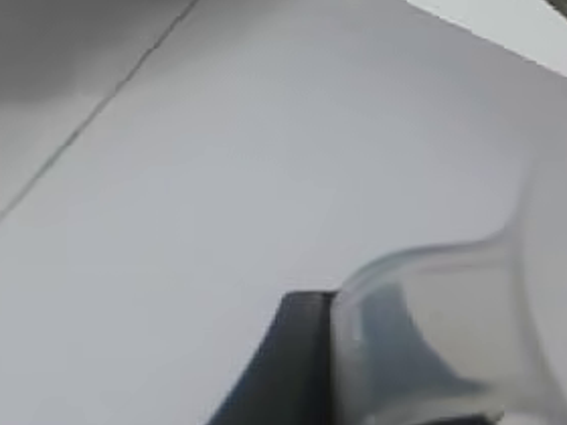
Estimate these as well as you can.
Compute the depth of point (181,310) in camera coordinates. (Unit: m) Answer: Looks like 0.580 metres.
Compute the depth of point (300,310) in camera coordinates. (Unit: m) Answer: Looks like 0.115 metres.
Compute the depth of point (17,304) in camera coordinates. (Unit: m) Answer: Looks like 0.581 metres.
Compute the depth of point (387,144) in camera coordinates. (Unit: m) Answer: Looks like 0.590 metres.
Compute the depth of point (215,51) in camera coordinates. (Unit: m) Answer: Looks like 0.603 metres.
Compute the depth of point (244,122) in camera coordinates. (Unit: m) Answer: Looks like 0.599 metres.
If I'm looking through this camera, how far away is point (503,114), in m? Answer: Somewhere near 0.577 metres.
